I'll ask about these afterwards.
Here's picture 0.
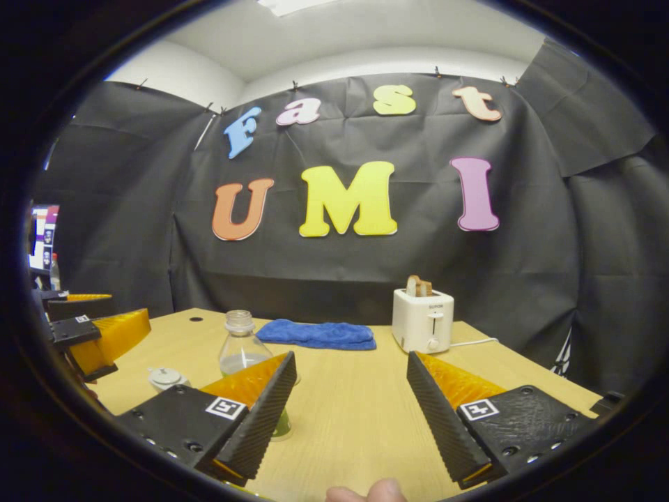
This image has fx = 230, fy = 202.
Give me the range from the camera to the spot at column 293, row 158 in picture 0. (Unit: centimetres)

91.0 cm

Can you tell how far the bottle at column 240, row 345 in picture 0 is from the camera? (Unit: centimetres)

18.5 cm

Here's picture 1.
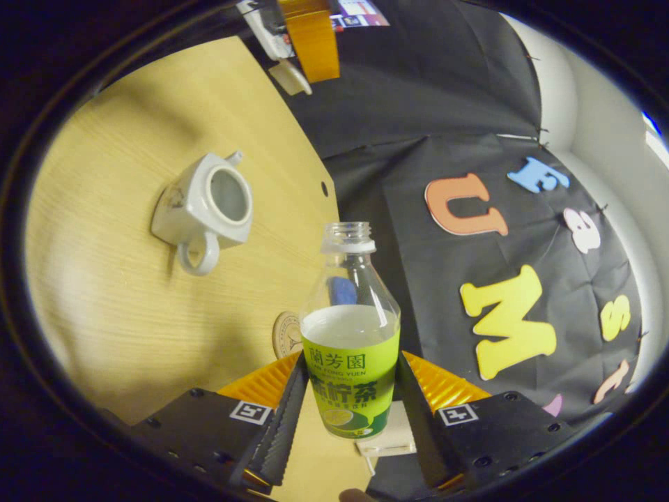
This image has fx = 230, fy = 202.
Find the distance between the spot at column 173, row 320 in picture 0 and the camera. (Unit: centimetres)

64.6 cm

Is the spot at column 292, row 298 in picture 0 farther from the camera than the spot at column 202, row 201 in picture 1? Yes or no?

Yes

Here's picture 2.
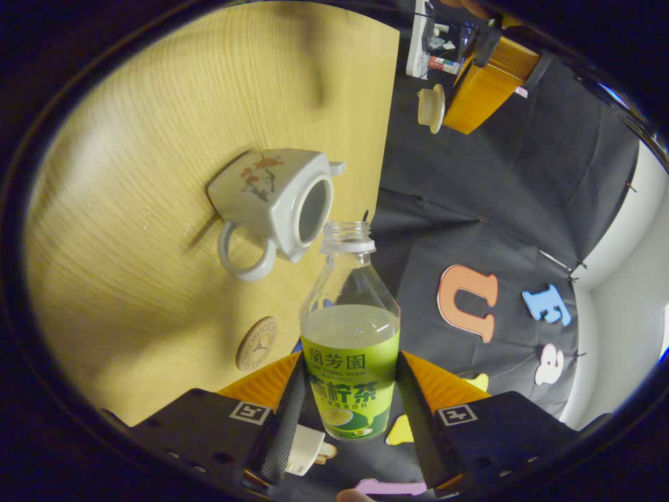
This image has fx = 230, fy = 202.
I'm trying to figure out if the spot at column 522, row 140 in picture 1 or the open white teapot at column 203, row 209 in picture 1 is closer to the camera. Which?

The open white teapot at column 203, row 209 in picture 1

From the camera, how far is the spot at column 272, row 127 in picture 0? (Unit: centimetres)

100.4 cm

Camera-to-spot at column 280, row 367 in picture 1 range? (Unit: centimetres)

10.8 cm

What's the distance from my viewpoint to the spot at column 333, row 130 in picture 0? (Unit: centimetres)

87.7 cm

